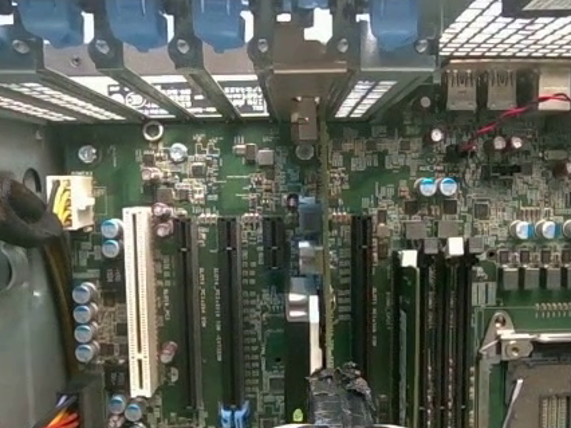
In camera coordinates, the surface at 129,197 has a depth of 0.25m.
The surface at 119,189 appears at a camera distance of 0.25m.
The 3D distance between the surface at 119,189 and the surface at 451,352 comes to 0.17m.
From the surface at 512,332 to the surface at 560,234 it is 0.05m.
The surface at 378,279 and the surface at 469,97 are 0.09m apart.
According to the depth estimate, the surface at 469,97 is 0.23m from the camera.
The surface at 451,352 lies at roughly 0.25m from the camera.
